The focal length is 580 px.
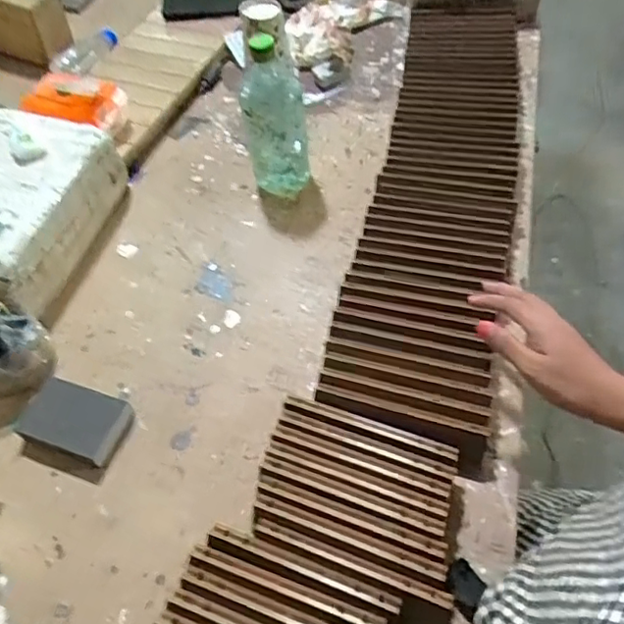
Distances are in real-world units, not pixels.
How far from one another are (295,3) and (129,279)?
33.58 inches

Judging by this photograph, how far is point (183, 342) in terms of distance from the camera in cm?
70.0

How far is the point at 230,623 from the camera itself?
1.550 ft

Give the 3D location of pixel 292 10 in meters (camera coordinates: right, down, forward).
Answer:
(-0.042, -0.656, 1.271)

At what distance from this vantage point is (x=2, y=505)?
1.926 ft

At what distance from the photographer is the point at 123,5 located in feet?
4.376

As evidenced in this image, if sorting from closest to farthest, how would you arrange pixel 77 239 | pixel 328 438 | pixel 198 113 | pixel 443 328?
pixel 328 438 → pixel 443 328 → pixel 77 239 → pixel 198 113

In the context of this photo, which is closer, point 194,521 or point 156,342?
point 194,521

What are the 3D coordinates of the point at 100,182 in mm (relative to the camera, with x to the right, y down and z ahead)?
(-295, -181, 816)

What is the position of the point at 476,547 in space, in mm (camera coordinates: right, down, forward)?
(147, 211, 522)

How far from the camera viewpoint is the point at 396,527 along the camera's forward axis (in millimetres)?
500

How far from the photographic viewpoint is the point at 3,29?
3.519ft

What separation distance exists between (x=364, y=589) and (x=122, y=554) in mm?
234

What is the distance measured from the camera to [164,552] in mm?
548

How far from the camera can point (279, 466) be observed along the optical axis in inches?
21.49

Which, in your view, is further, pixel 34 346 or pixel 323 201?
pixel 323 201

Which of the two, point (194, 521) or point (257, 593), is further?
point (194, 521)

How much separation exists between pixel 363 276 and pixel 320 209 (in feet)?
0.601

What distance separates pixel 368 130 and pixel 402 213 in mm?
267

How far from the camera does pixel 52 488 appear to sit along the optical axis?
0.596m

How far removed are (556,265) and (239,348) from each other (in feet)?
4.783

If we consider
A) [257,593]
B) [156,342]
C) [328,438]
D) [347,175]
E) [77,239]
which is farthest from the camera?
[347,175]

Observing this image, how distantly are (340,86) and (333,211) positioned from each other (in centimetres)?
30.9
